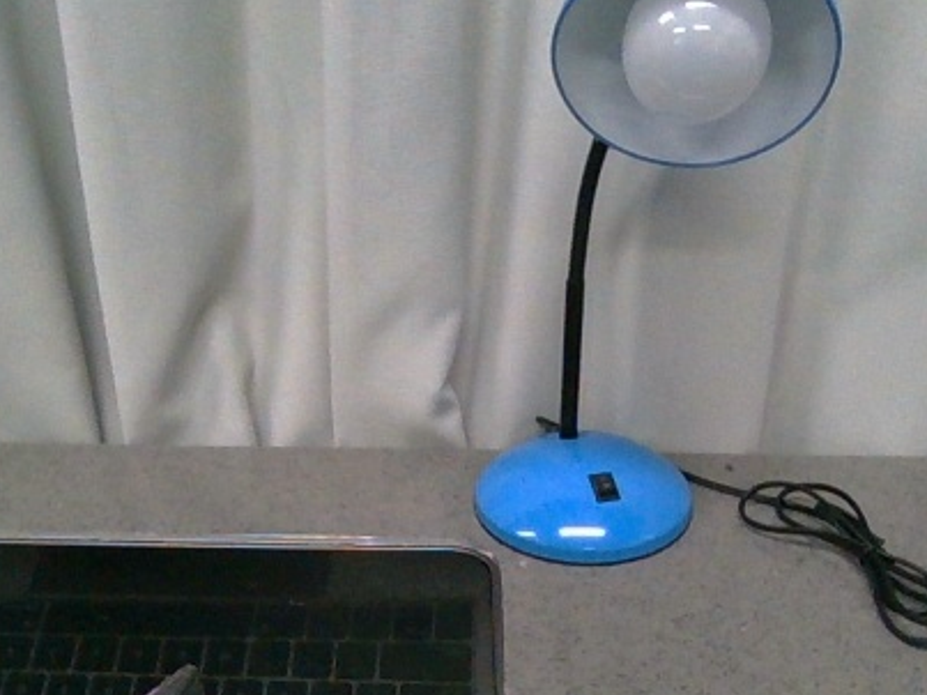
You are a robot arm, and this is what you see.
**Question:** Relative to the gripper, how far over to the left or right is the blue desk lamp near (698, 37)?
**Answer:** It comes to 7.3 cm to the right.

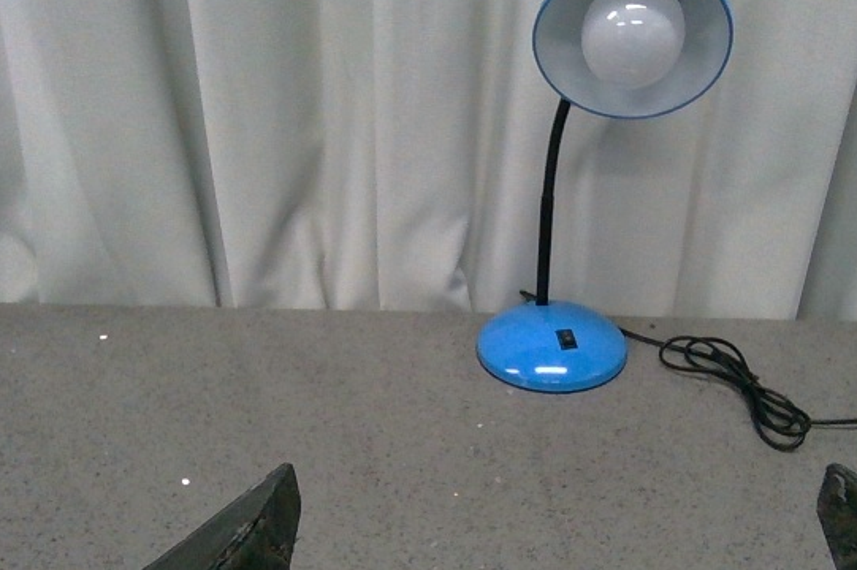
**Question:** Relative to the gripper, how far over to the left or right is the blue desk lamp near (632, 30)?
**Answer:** It comes to 6.9 cm to the right.

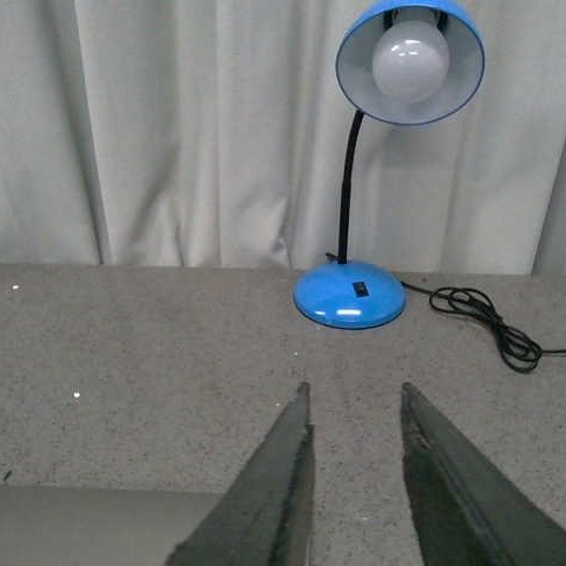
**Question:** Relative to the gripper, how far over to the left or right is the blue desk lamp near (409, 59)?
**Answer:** It comes to 6.9 cm to the right.

